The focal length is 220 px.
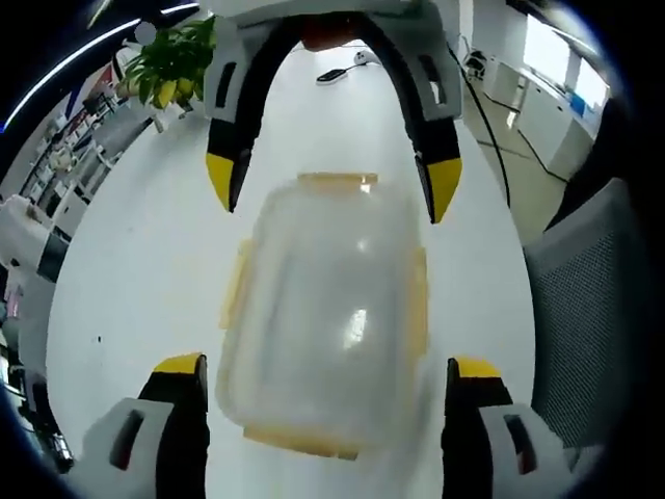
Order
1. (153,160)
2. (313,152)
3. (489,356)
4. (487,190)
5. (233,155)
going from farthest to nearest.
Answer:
(153,160), (313,152), (487,190), (489,356), (233,155)

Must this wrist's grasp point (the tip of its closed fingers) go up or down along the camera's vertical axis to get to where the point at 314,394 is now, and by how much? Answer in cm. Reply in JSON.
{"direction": "down", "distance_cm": 6.0}

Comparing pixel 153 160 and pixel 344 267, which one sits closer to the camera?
pixel 344 267

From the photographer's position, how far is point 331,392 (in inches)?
5.96

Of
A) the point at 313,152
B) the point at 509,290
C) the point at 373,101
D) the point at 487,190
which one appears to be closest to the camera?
the point at 509,290

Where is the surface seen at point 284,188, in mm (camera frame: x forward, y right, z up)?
(254, -56, 82)

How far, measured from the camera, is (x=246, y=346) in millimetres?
175

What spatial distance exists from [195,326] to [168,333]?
0.146 feet

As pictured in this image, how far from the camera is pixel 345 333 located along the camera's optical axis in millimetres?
173

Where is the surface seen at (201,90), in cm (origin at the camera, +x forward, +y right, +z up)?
(30.5, -27.3, 35.1)

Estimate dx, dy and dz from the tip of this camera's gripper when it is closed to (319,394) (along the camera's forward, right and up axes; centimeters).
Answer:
(2.7, -0.6, -6.0)

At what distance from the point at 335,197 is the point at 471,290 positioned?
0.566ft

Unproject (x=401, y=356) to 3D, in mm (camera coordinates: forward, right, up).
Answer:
(158, 58, -80)

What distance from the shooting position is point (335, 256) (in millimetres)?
205

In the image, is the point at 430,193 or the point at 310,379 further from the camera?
the point at 310,379

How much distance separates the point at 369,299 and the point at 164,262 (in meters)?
0.257

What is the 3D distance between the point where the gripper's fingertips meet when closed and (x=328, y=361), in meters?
0.052

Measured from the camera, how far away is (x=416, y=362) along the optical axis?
0.505 ft

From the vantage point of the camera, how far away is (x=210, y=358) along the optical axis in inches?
6.77

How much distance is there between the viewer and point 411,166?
0.822 feet

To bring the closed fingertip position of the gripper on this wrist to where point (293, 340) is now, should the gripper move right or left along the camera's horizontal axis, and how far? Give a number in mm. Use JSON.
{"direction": "left", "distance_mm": 28}

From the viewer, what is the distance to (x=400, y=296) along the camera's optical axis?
18.1 cm

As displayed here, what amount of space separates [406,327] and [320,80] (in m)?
0.568

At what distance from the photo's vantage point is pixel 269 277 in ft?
0.668

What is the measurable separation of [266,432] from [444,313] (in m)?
0.186

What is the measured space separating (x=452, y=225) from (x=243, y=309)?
22.7 centimetres

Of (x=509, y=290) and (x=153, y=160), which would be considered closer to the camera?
(x=509, y=290)
